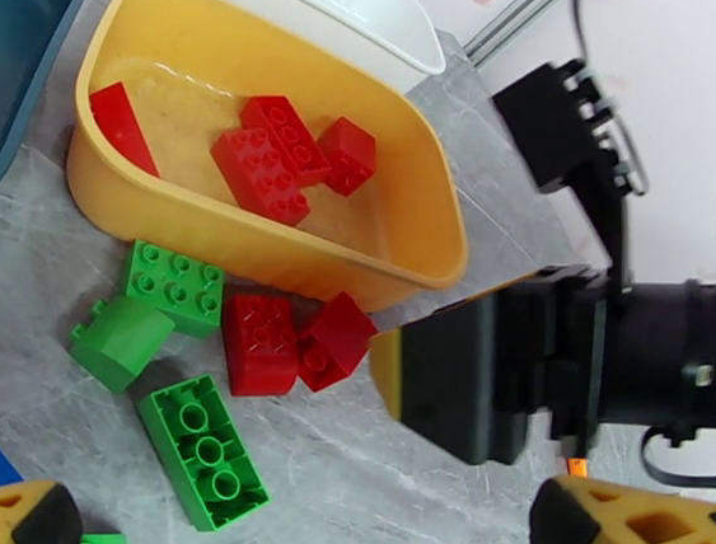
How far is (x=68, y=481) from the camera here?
182mm

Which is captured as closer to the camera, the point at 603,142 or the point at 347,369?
the point at 603,142

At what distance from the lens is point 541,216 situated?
0.619m

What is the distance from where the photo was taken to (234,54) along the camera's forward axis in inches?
12.64

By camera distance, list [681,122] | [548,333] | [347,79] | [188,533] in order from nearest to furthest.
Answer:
[548,333] → [188,533] → [347,79] → [681,122]

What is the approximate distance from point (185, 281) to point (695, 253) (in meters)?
0.621

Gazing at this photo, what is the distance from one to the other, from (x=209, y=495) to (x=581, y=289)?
16.8 cm

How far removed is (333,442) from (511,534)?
0.555 feet

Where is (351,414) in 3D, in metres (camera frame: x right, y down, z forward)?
(-0.003, 0.081, 0.297)

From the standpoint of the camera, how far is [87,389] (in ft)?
0.677

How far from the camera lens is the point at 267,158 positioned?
0.310m

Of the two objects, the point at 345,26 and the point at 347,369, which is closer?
the point at 347,369

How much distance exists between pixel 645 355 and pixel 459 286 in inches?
10.39

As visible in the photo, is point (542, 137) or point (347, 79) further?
point (347, 79)

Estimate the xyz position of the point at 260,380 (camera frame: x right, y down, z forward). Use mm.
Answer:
(-46, 52, 251)

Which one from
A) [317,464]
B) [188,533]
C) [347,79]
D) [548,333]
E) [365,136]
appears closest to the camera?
[548,333]

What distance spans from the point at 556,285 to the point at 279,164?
199 millimetres

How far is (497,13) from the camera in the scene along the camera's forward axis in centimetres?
71.5

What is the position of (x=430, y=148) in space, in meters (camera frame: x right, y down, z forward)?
(0.052, -0.086, 0.368)

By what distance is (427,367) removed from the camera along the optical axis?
184mm

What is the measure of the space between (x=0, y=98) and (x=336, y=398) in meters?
0.252

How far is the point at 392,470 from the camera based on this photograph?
0.297 m

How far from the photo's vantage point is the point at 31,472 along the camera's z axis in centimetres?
17.3
